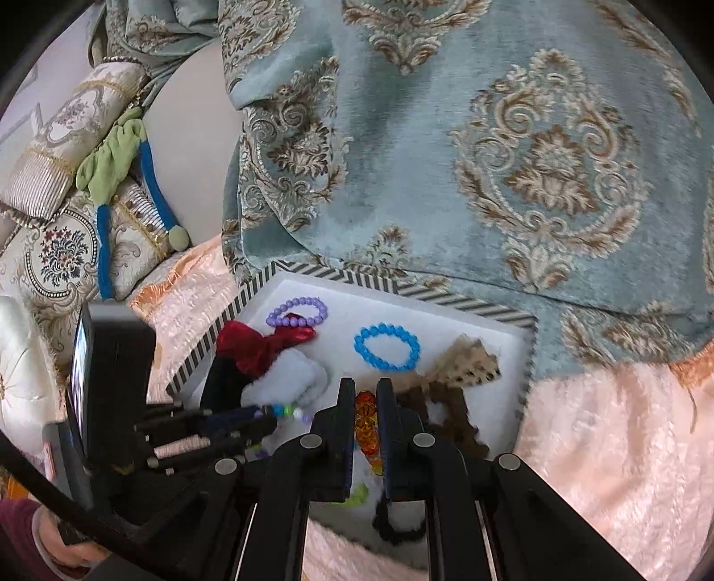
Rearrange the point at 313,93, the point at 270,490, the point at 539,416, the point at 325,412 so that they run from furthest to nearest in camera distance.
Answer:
1. the point at 313,93
2. the point at 539,416
3. the point at 325,412
4. the point at 270,490

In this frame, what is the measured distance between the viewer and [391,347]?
10.59 inches

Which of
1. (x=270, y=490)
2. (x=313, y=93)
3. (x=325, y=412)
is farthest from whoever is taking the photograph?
(x=313, y=93)

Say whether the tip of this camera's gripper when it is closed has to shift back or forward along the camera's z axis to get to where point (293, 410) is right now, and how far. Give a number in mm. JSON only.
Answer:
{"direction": "forward", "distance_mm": 97}

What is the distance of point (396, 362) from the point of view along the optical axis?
257mm

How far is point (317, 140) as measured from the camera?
31.1 centimetres

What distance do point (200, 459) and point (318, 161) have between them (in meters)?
0.36

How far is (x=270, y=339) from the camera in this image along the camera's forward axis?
0.27 metres

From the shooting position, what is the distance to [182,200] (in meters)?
0.57

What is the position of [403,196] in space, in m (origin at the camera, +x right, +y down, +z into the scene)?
(0.048, -0.134, 0.282)

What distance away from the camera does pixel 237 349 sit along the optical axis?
0.26 m

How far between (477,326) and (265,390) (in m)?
0.21

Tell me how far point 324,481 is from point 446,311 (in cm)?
23.1

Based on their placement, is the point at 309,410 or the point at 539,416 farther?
the point at 309,410

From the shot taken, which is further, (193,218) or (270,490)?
(193,218)

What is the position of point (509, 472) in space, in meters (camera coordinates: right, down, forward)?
(0.042, 0.043, 0.060)

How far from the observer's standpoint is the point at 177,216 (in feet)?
2.04

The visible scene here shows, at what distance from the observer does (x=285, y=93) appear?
0.807 feet

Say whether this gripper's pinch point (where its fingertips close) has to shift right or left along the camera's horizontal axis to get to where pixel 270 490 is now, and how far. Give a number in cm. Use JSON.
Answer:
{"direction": "left", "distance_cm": 2.4}

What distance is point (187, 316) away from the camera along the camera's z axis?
38.0cm

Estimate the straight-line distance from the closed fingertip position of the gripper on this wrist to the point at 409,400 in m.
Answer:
0.09

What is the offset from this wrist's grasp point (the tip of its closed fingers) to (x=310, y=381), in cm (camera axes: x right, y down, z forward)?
(-4.4, 1.9, 10.5)

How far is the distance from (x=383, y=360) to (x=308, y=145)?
11.70 inches

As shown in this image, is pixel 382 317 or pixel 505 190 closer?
pixel 505 190

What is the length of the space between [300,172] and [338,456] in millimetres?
362

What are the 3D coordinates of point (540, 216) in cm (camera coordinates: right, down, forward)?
(17.7, -9.9, 21.5)

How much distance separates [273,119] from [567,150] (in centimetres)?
34.3
